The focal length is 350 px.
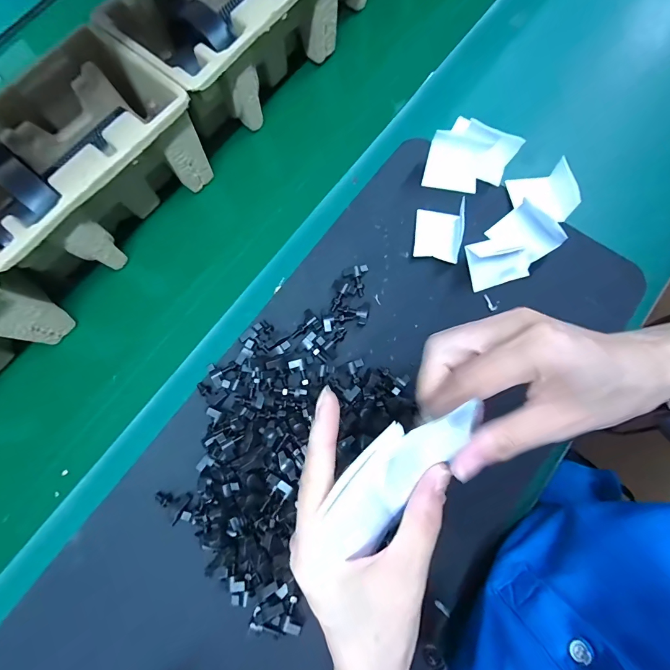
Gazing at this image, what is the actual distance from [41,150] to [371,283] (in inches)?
13.37

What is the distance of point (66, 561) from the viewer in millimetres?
320

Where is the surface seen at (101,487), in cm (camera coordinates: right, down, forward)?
(-21.7, 14.1, 32.9)

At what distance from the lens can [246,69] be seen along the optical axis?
360 millimetres

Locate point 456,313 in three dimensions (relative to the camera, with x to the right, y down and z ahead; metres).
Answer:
(0.125, -0.023, 0.365)

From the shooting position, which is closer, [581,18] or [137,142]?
[137,142]

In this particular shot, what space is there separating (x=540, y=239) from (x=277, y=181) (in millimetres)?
324

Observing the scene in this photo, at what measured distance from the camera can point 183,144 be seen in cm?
35.7

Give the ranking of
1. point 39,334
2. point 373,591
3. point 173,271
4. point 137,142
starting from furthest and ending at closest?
1. point 173,271
2. point 39,334
3. point 137,142
4. point 373,591

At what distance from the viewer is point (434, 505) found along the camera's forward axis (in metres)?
0.176

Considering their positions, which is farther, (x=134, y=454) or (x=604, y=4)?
(x=604, y=4)

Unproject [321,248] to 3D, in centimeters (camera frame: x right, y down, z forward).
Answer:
(-1.5, -9.4, 38.5)

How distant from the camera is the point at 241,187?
17.94 inches

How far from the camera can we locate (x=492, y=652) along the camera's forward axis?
0.724ft

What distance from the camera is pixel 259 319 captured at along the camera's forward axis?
36.4cm

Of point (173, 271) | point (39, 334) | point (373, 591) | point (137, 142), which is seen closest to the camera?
point (373, 591)

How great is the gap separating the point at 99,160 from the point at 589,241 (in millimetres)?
475

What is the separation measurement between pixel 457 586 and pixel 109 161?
0.477 m

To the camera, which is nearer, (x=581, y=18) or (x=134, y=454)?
(x=134, y=454)

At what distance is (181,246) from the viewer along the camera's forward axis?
44.4 cm

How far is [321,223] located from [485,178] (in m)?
0.188

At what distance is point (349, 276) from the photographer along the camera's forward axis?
36.9cm

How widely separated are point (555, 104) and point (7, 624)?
0.880 metres
